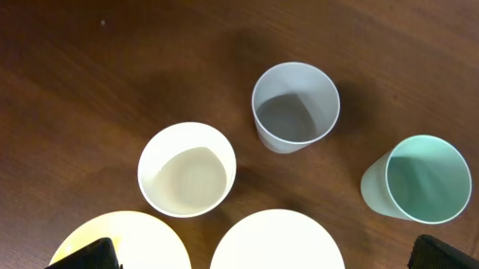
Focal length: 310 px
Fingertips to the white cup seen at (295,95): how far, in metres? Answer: Approx. 0.246 m.
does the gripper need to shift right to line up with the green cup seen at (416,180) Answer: Yes.
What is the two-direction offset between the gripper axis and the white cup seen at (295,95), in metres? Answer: 0.030 m right and 0.024 m down.
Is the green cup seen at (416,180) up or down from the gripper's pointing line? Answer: Down.
